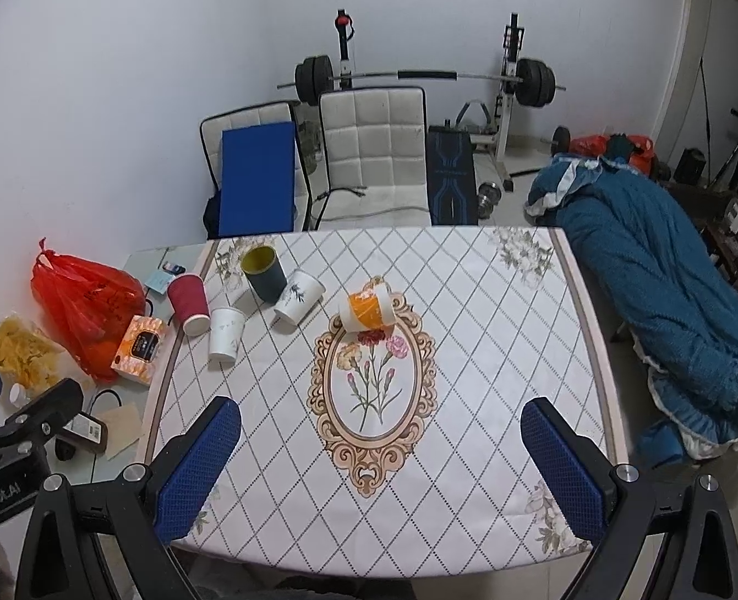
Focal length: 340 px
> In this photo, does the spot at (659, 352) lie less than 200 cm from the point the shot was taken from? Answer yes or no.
Yes
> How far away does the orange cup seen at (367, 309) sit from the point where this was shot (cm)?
Roughly 55.1 cm.
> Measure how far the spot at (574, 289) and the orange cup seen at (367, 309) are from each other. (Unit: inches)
I'd say 17.0 in.
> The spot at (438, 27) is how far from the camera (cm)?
Approximately 151.3 cm.
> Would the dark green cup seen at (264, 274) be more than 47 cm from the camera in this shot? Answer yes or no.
Yes
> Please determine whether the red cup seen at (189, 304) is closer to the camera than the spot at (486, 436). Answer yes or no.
No
